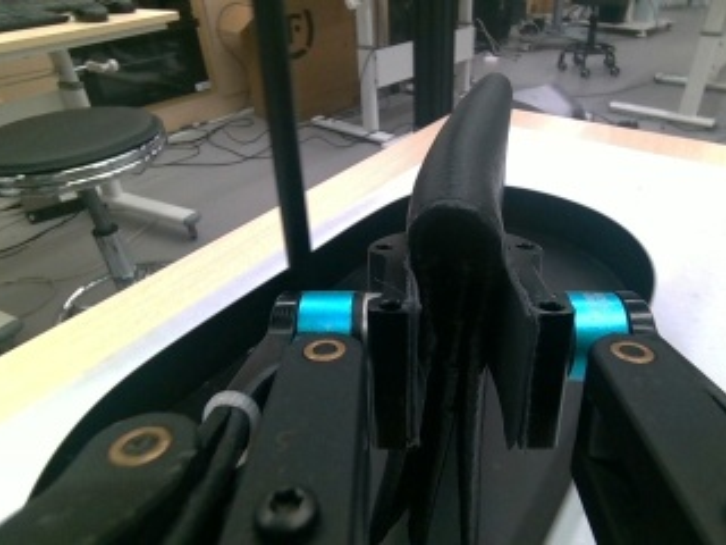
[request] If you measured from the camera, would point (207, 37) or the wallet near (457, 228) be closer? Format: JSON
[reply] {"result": "wallet near (457, 228)"}
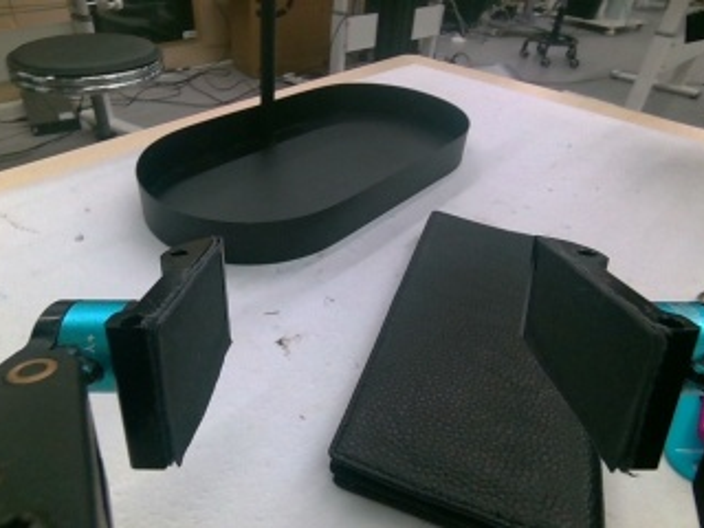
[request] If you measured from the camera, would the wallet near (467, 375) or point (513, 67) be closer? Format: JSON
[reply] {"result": "wallet near (467, 375)"}
